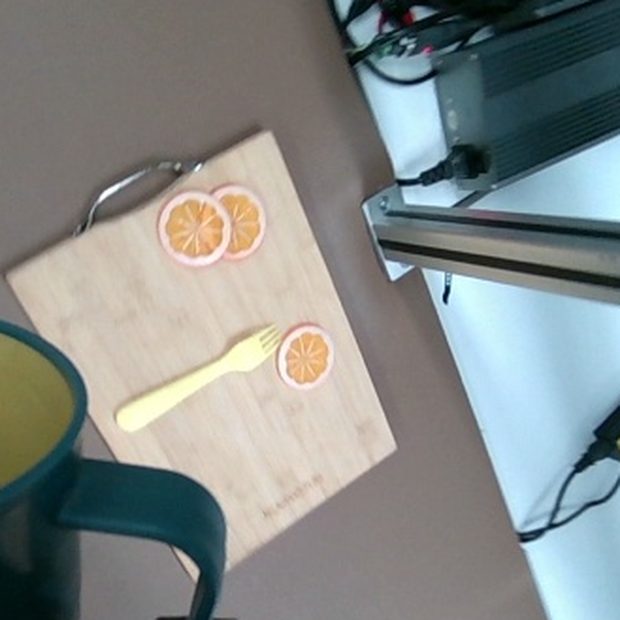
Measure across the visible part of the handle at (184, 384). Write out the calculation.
Physical span ~ 10.2 cm
Opposite edges: (120, 423), (225, 360)
Apparent span = sqrt((225 - 120)**2 + (423 - 360)**2) = 122 px
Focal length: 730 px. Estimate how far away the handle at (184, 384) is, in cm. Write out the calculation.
Depth = focal length * physical span / apparent span = 730 * 10.2 / 122 = 61.0 cm
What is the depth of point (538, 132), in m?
0.645
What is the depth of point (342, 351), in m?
0.665
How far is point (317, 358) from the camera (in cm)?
65.4
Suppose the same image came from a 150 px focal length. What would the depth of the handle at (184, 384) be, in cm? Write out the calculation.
Depth = focal length * physical span / apparent span = 150 * 10.2 / 122 = 12.5 cm
